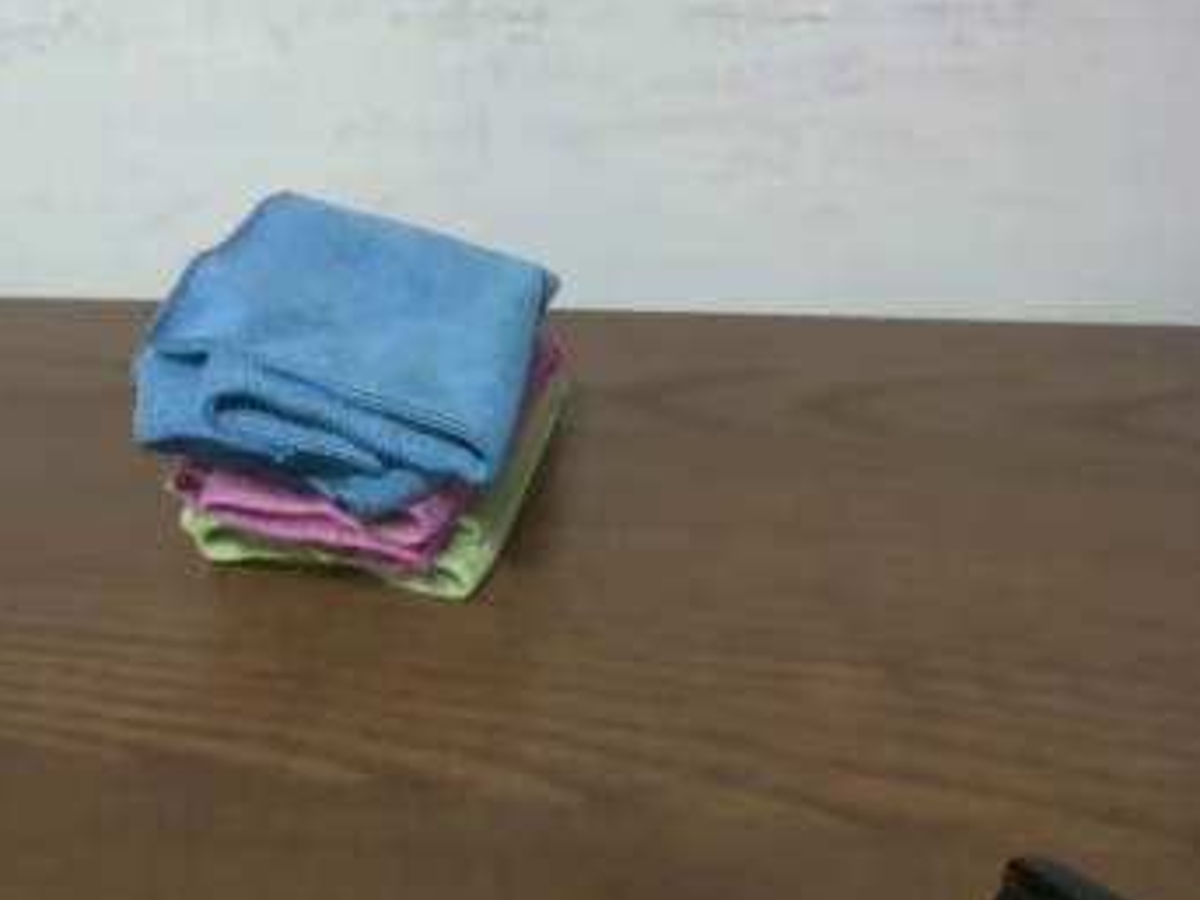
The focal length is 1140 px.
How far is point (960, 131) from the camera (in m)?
0.573
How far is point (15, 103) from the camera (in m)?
0.672
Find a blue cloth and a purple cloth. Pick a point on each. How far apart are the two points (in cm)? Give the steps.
Blue cloth: pixel (334, 362), depth ≈ 37.5 cm
Purple cloth: pixel (264, 506), depth ≈ 38.9 cm
Difference across the image ≈ 5.4 cm
Depth difference = 38.9 - 37.5 = 1.4 cm
Total distance = sqrt(difference across the image^2 + depth difference^2) = sqrt(5.4^2 + 1.4^2) = 5.6 cm
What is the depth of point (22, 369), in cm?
59.4
